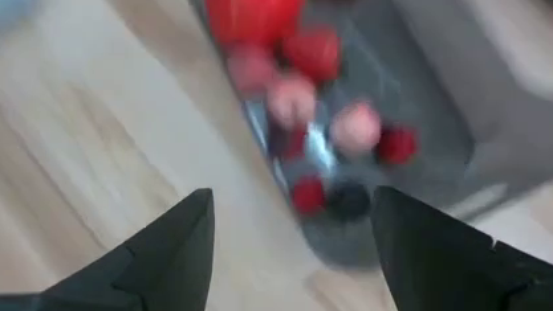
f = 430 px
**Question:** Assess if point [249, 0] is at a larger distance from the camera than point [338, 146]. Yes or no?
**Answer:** no

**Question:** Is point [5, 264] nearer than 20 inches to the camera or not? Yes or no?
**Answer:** yes

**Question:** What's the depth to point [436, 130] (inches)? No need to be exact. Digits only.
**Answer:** 11

